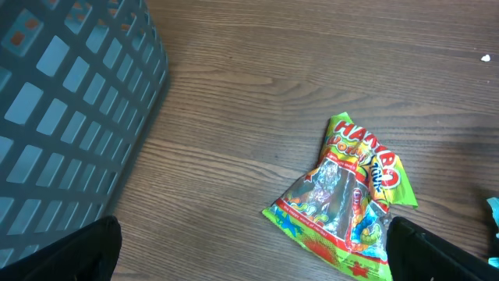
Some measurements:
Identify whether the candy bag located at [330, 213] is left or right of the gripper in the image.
Right.
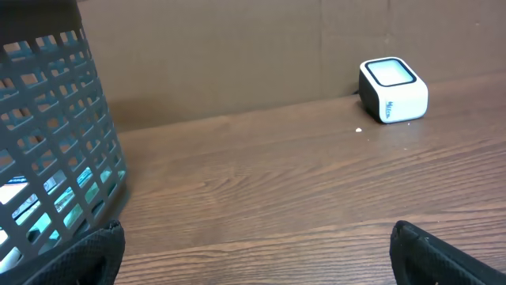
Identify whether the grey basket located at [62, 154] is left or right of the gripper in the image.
Left.
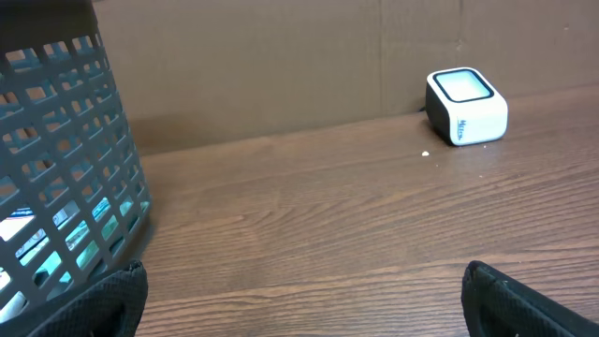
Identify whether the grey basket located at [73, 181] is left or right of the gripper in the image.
Left.
